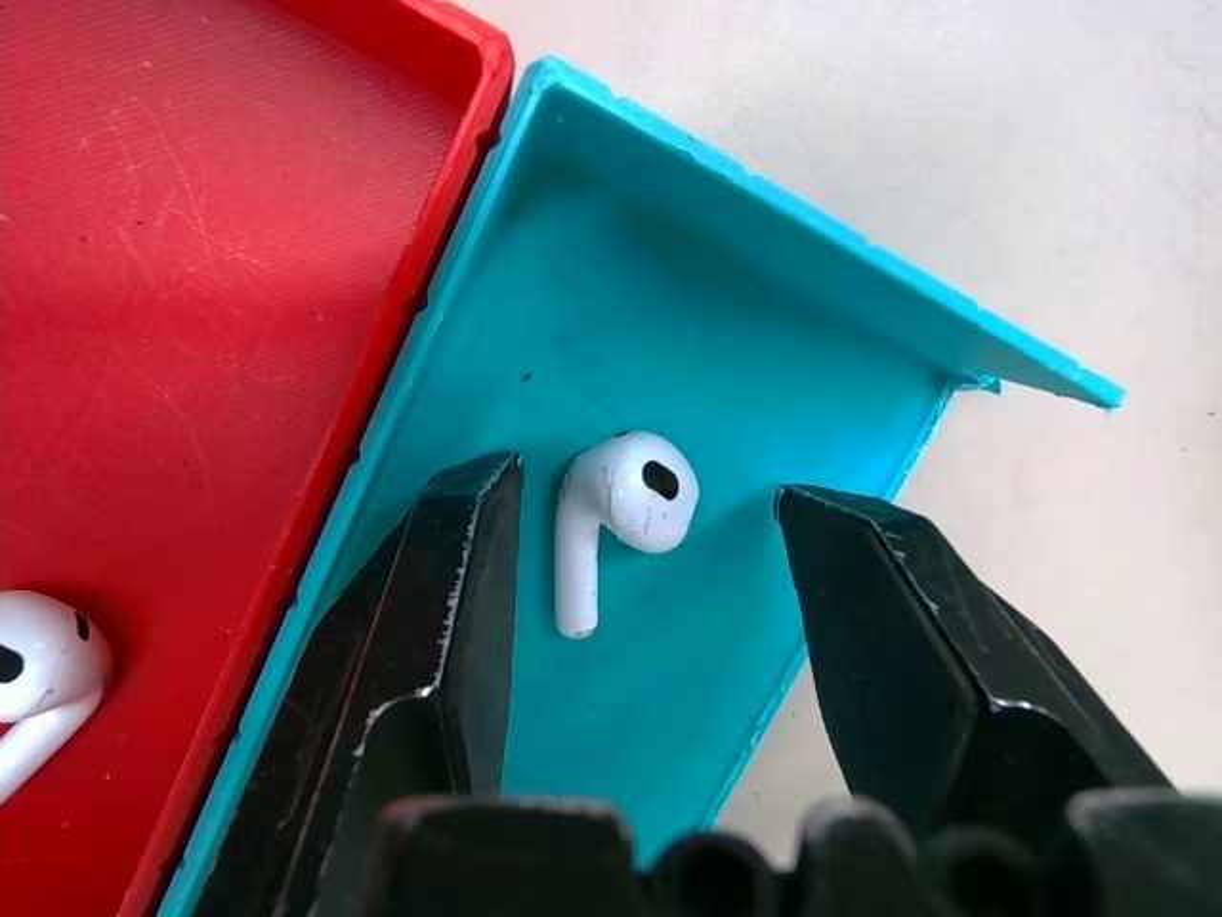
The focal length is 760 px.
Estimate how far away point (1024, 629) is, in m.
0.068
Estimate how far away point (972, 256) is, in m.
0.107
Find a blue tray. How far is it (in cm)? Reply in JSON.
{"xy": [625, 285], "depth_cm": 9.8}
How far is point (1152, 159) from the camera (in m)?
0.108
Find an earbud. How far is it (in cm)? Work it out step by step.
Position in the image: (631, 486)
Edges: (555, 572), (677, 451)
Span in pixels = sqrt((677 - 555)^2 + (572 - 451)^2) = 172 px
Physical span ≈ 2.2 cm
Depth = focal length * physical span / span in pixels = 760 * 2.2 / 172 = 9.7 cm
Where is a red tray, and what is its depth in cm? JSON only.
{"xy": [235, 176], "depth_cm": 8.8}
